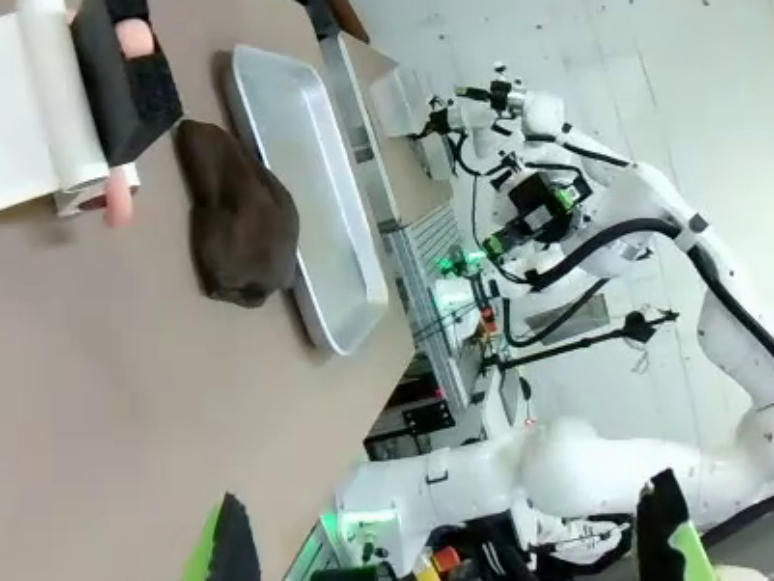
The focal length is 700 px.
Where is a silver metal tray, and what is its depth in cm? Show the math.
Location: (282, 112)
Opposite edges: (261, 50), (362, 342)
Span in the image = √((362 - 261)² + (342 - 50)²) = 309 px
Physical span ≈ 36.6 cm
Distance = focal length · physical span / span in the image = 700 · 36.6 / 309 = 82.9 cm
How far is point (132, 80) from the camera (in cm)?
28.4
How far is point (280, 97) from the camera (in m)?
0.868
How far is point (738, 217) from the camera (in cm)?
346.5
